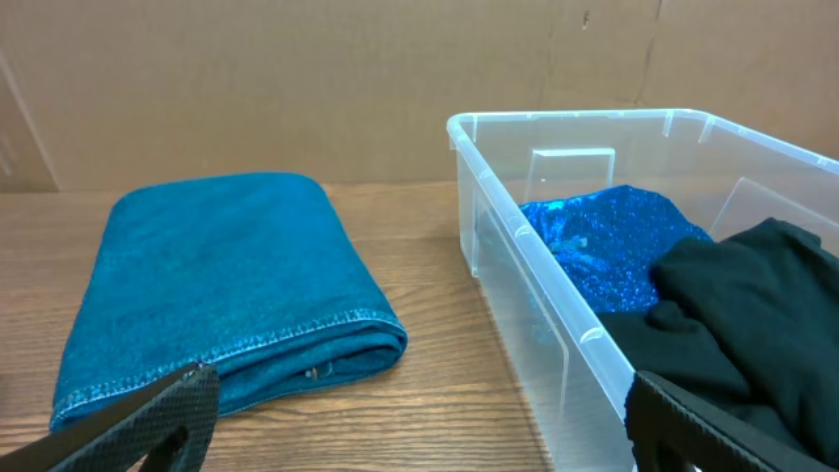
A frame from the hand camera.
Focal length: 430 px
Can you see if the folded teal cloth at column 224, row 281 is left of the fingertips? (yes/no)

yes

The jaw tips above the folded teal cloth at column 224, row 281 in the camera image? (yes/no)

no

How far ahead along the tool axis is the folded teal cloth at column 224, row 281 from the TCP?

19.6 centimeters

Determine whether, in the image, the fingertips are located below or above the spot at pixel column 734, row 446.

above

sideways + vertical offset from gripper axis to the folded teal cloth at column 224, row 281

left: 14.5 centimeters / down: 9.5 centimeters

